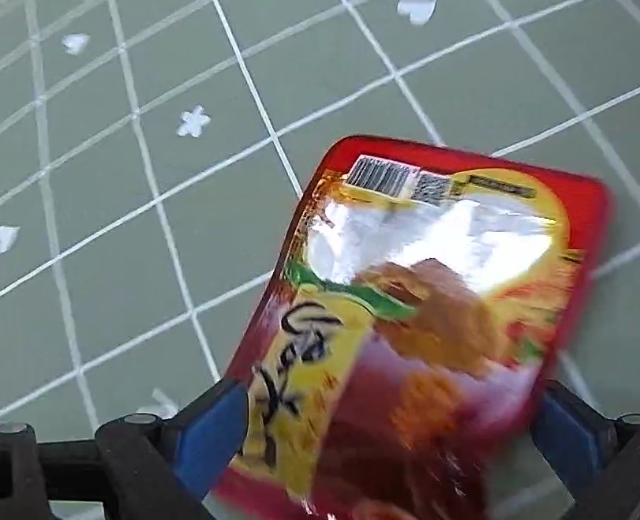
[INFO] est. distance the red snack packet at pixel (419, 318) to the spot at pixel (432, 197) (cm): 3.2
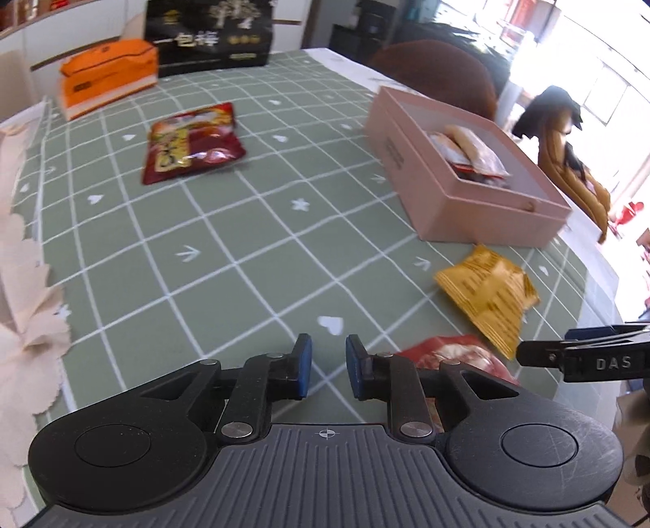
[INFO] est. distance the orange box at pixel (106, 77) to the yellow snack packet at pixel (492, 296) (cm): 51.3
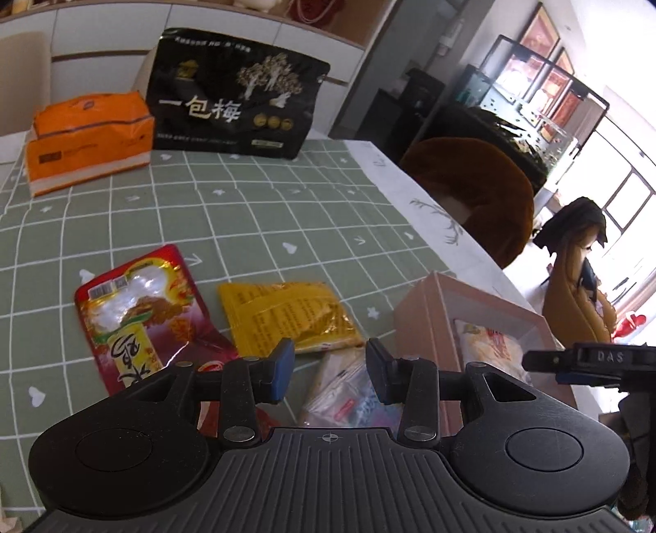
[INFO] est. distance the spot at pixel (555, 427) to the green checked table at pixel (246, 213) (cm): 31.8
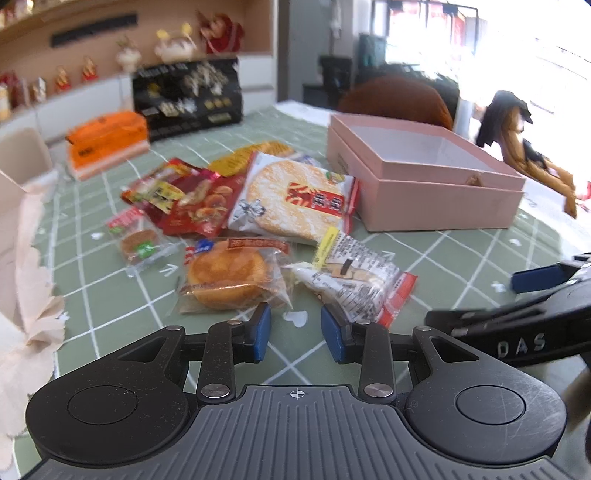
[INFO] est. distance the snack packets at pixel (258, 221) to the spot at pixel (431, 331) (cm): 15.2
